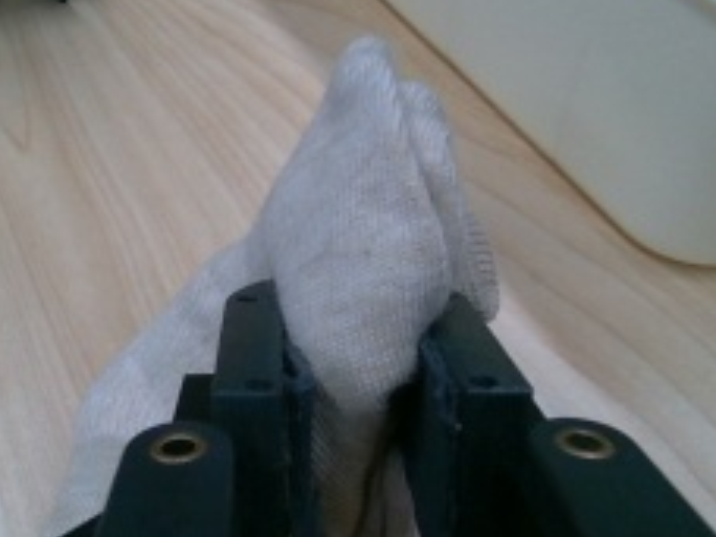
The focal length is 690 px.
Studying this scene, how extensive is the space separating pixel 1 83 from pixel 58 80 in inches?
0.88

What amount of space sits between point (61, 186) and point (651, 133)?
173mm

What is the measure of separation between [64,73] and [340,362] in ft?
0.715

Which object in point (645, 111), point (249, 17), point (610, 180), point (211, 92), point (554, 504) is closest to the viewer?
point (554, 504)

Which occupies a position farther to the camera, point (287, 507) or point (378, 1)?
point (378, 1)

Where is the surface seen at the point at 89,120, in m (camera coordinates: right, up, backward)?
(-0.095, 0.052, -0.234)

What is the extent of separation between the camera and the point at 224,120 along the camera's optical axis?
23.4 cm

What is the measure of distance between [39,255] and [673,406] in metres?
0.179

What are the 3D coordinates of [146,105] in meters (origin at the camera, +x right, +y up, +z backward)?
(-0.076, 0.058, -0.239)

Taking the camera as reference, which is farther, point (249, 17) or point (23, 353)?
point (249, 17)

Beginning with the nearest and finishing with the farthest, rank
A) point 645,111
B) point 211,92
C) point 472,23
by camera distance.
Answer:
point 645,111 < point 472,23 < point 211,92

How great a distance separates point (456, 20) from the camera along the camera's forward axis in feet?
0.750

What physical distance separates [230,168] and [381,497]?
0.151 meters

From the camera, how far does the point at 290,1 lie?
275mm

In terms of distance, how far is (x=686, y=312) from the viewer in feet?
0.626

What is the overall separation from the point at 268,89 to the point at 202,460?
0.653 ft

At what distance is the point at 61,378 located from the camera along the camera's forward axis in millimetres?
175

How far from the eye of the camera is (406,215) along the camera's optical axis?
0.085 meters

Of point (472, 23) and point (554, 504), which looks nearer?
point (554, 504)

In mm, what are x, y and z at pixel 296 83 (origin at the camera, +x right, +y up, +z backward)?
(-23, 66, -245)

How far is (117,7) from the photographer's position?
27.4cm

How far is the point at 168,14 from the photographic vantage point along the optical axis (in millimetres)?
271

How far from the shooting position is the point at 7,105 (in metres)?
0.239
